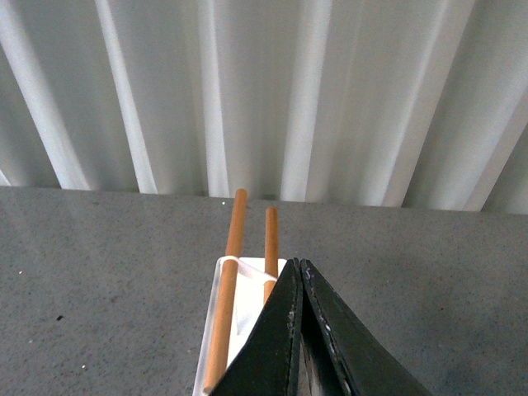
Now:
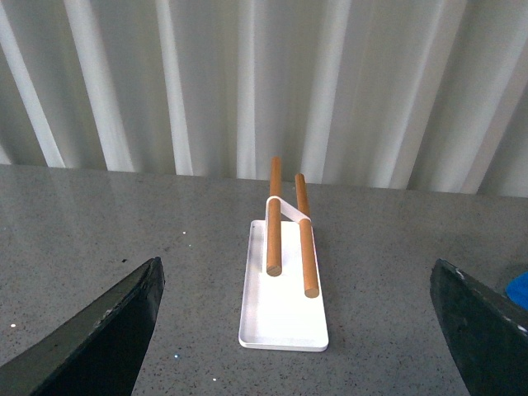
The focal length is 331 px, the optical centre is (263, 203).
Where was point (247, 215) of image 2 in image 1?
[214, 248]
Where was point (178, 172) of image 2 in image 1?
[141, 190]
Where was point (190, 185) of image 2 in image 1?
[154, 206]
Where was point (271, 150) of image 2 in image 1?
[246, 166]
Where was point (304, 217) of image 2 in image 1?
[269, 278]
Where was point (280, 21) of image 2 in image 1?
[247, 15]
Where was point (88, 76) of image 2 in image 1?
[21, 82]
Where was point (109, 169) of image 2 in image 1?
[62, 187]
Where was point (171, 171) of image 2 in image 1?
[134, 187]
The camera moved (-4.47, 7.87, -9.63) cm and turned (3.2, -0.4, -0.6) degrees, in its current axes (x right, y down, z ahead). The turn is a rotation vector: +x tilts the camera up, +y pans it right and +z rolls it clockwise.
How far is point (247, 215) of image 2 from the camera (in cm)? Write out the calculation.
In image 1: (214, 248)
Lens distortion: small
With the camera's turn undone = (214, 248) rotated by (-3.2, 0.4, 0.6) degrees = (215, 266)
Disparity in y = 266 - 215 = 51 px
Pixels from centre = 266 - 203 = 63 px
Depth = (focal length * move down - pixels from centre * move ahead) / disparity = (331 * 7.87 - 63 * (-9.63)) / 51 = (2604.97 - (-606.69)) / 51 = 3211.66 / 51 = 63.0 cm
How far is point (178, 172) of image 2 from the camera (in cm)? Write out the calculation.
In image 1: (141, 190)
Lens distortion: small
With the camera's turn undone = (141, 190) rotated by (-3.2, 0.4, 0.6) degrees = (144, 207)
Disparity in y = 207 - 172 = 35 px
Pixels from centre = 207 - 203 = 4 px
Depth = (focal length * move down - pixels from centre * move ahead) / disparity = (331 * 7.87 - 4 * (-9.63)) / 35 = (2604.97 - (-38.52)) / 35 = 2643.49 / 35 = 75.5 cm
